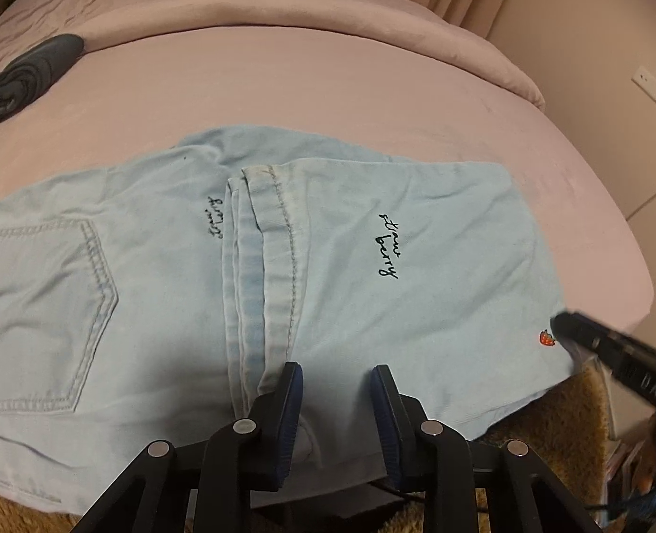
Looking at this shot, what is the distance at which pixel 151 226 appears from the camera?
0.125m

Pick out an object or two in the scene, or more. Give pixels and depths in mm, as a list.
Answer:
- pants [157, 276]: 115 mm

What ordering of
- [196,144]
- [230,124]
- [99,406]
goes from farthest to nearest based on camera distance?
[230,124] → [196,144] → [99,406]

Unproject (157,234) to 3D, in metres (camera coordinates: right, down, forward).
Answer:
(-0.082, -0.017, 0.124)

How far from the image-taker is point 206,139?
15.7 centimetres

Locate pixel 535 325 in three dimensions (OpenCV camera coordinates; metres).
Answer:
(0.129, 0.034, 0.146)

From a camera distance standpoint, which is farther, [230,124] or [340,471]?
[230,124]

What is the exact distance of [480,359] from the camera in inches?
5.04

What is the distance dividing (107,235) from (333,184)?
121mm

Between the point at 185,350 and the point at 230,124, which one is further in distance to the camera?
the point at 230,124

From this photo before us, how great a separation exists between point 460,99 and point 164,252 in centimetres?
45.4

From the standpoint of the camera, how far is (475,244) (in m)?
0.160

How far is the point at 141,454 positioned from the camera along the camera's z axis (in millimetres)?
57

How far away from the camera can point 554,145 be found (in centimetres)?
42.8

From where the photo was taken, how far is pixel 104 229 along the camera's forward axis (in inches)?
4.58

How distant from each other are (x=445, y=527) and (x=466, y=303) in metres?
0.120

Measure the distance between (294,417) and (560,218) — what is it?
0.326 m

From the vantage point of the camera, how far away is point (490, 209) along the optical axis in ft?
0.591
